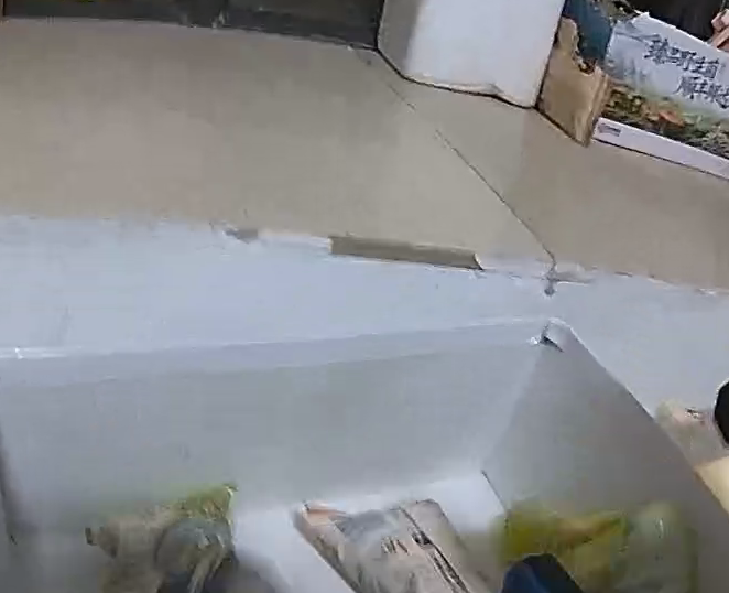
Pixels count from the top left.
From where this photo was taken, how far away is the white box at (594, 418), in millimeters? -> 333 millimeters
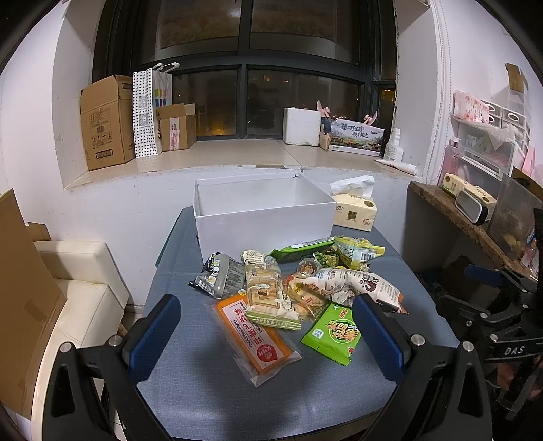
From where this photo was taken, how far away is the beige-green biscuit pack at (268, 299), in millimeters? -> 262 millimeters
